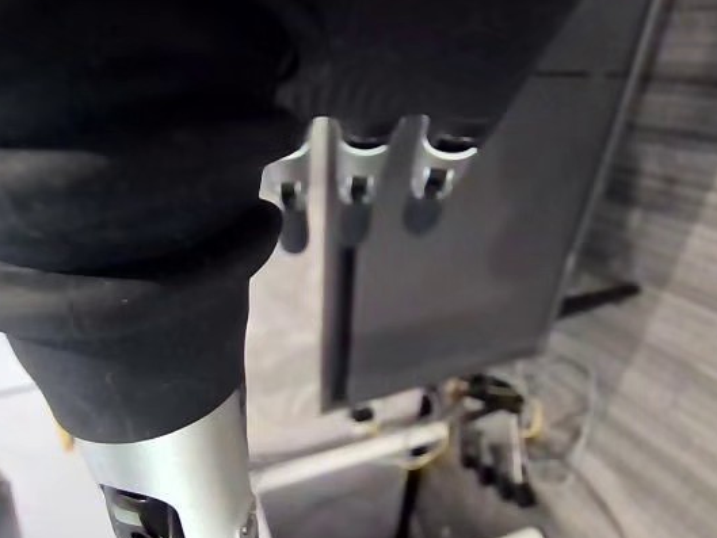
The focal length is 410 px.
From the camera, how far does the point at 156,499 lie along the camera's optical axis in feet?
0.208

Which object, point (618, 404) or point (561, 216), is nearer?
point (561, 216)

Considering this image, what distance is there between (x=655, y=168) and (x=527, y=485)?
79.3 cm

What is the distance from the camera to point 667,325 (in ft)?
2.274

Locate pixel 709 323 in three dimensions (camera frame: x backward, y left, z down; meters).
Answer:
(-0.639, -0.511, 0.080)

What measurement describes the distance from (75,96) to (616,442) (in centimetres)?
99.4

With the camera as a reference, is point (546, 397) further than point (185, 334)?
Yes

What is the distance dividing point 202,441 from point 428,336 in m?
0.511

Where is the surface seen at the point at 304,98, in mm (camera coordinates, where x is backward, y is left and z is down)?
(-65, 9, -27)

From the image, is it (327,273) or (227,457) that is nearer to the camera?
(227,457)

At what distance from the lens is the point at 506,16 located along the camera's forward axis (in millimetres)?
65

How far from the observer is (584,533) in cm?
92.0

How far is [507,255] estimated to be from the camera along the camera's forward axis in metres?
0.558

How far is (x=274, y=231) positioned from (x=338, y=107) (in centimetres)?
2.5

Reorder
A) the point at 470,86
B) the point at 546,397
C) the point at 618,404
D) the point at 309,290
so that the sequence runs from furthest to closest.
the point at 546,397 > the point at 618,404 > the point at 309,290 > the point at 470,86

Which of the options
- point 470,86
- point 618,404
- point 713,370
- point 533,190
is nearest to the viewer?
point 470,86

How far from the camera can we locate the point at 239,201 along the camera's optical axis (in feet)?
0.193

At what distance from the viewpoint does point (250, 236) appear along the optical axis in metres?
0.064

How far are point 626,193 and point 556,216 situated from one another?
0.235m

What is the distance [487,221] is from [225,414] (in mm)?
486

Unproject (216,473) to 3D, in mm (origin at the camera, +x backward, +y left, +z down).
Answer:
(-68, 24, 35)

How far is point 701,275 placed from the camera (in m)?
0.638

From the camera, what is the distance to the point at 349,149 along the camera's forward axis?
13.7 cm
